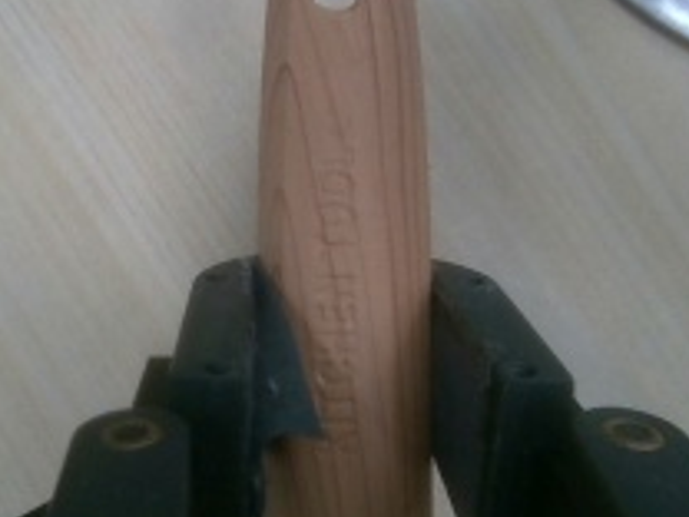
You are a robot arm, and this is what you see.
0.2 m — is point (x=435, y=343) closer than that to the camera? Answer yes or no.
Answer: yes
What distance is the wooden utensil handle from the camera at?
Answer: 0.091 m
